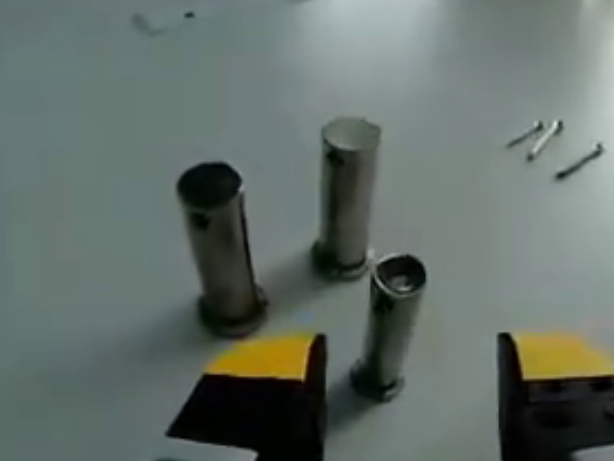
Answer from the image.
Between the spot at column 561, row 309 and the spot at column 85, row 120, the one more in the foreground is the spot at column 561, row 309.
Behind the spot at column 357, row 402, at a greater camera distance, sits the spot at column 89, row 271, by 33 millimeters.
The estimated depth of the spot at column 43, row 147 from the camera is 240 millimeters.
